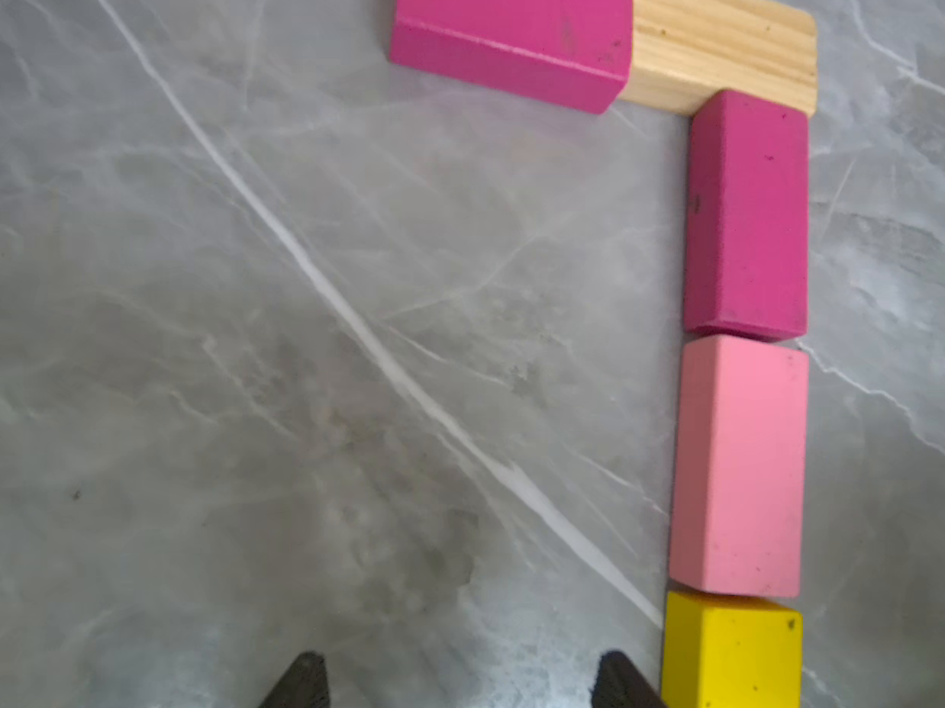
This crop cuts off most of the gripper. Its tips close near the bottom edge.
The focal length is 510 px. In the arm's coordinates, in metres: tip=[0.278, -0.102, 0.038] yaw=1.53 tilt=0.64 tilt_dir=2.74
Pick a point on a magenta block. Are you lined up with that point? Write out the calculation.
Magenta block: at (745, 213)
Where the gripper would land if it went straight down: (429, 637)
Offset right in the image ≈ 0.081 m
Offset up in the image ≈ 0.099 m
Image right, in the arm's axes = (cos(yaw), sin(yaw)) = (cos(1.53), sin(1.53)) = (0.041, 0.999)
Image up, in the arm's axes = (-sin(yaw), cos(yaw)) = (-0.999, 0.041)
Move = offset right * image right + offset up * image up = 0.081 * (0.041, 0.999) + 0.099 * (-0.999, 0.041) = (-0.096, 0.085) m
Goal = tip + move = (0.278, -0.102) + (-0.096, 0.085) = (0.182, -0.017) m
Distance to move = sqrt((-0.096)^2 + 0.085^2) = 0.128 m
Lined up (within 0.02 m)? 0.128 >= 0.02, so no
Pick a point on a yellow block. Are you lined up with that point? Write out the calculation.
Yellow block: at (730, 706)
Where the gripper would land if it went straight down: (429, 637)
Offset right in the image ≈ 0.072 m
Offset up in the image ≈ -0.017 m
Image right, in the arm's axes = (cos(yaw), sin(yaw)) = (cos(1.53), sin(1.53)) = (0.041, 0.999)
Image up, in the arm's axes = (-sin(yaw), cos(yaw)) = (-0.999, 0.041)
Move = offset right * image right + offset up * image up = 0.072 * (0.041, 0.999) + (-0.017) * (-0.999, 0.041) = (0.020, 0.071) m
Goal = tip + move = (0.278, -0.102) + (0.020, 0.071) = (0.298, -0.031) m
Distance to move = sqrt(0.020^2 + 0.071^2) = 0.074 m
Lined up (within 0.02 m)? 0.074 >= 0.02, so no
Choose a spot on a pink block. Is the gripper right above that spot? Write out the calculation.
Pink block: at (737, 465)
Where the gripper would land if it went straight down: (429, 637)
Offset right in the image ≈ 0.077 m
Offset up in the image ≈ 0.037 m
Image right, in the arm's axes = (cos(yaw), sin(yaw)) = (cos(1.53), sin(1.53)) = (0.041, 0.999)
Image up, in the arm's axes = (-sin(yaw), cos(yaw)) = (-0.999, 0.041)
Move = offset right * image right + offset up * image up = 0.077 * (0.041, 0.999) + 0.037 * (-0.999, 0.041) = (-0.034, 0.078) m
Goal = tip + move = (0.278, -0.102) + (-0.034, 0.078) = (0.244, -0.024) m
Distance to move = sqrt((-0.034)^2 + 0.078^2) = 0.085 m
Lined up (within 0.02 m)? 0.085 >= 0.02, so no
